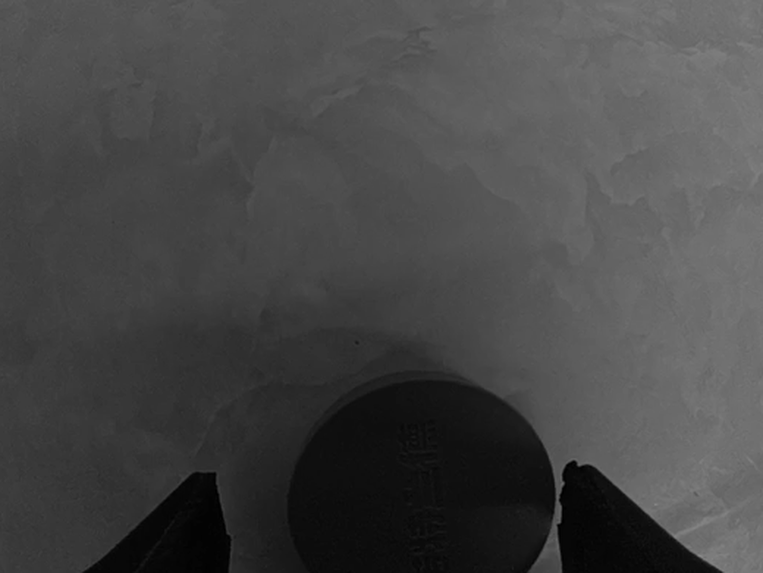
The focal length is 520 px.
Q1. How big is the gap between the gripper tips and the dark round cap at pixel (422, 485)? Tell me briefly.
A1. The fingertips are 12 mm from the dark round cap at pixel (422, 485).

